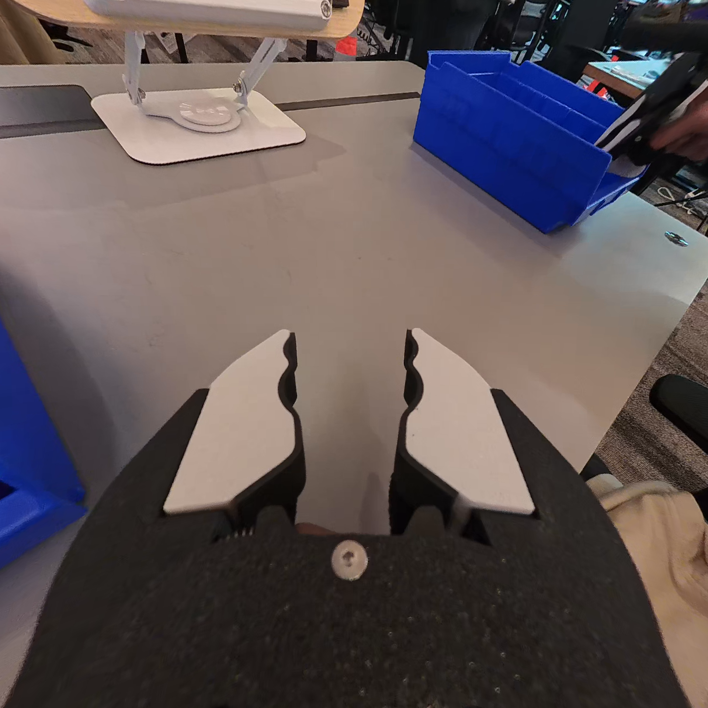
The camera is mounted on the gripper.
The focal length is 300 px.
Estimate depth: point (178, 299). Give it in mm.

241 millimetres

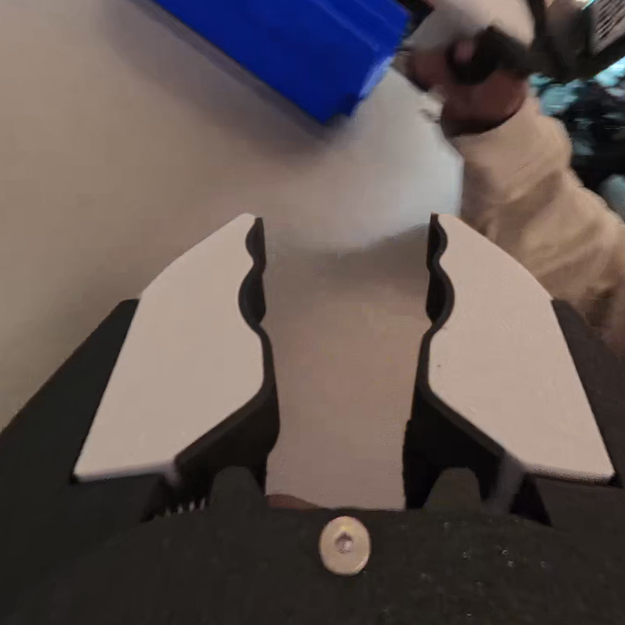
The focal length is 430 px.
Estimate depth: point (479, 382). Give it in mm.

73 millimetres

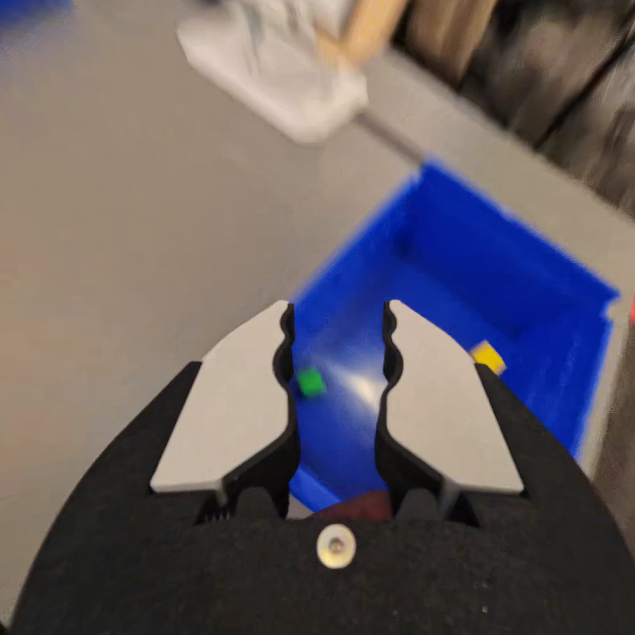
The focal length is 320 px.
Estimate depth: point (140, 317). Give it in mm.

303 millimetres

